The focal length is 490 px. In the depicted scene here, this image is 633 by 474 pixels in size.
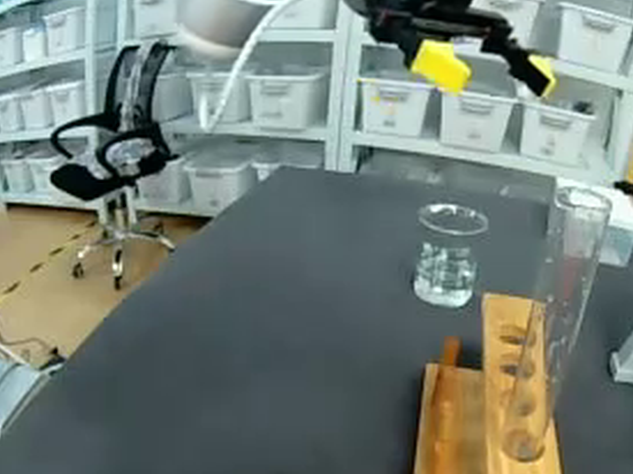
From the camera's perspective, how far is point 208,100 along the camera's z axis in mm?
2127

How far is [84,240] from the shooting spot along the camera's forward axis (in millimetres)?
2445

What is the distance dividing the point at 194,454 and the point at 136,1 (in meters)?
2.288

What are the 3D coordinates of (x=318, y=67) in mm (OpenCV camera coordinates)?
(-29, -771, 2144)

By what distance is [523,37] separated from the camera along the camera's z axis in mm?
1614

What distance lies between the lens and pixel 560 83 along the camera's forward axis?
76.02 inches

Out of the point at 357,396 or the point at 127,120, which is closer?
the point at 357,396

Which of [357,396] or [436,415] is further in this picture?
[357,396]

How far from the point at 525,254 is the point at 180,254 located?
41.4 centimetres

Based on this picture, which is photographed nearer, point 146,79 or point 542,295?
point 542,295

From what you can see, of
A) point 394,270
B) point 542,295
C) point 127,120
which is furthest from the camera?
point 127,120

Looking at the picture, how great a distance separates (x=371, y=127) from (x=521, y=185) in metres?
0.733

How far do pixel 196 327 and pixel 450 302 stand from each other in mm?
239

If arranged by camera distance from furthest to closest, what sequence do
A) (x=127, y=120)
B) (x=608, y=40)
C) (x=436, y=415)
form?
(x=127, y=120)
(x=608, y=40)
(x=436, y=415)

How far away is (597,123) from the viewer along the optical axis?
197.9cm

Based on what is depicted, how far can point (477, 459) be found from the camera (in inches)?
10.39

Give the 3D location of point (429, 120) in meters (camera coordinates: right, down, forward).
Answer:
(0.441, -0.492, 1.954)

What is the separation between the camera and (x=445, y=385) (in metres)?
0.326

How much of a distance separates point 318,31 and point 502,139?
0.882 m

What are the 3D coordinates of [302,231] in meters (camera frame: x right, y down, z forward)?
(-0.017, -0.008, 0.607)

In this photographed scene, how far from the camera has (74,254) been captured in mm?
2302

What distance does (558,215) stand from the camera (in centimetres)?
14.8

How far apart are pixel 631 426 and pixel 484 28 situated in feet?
1.204
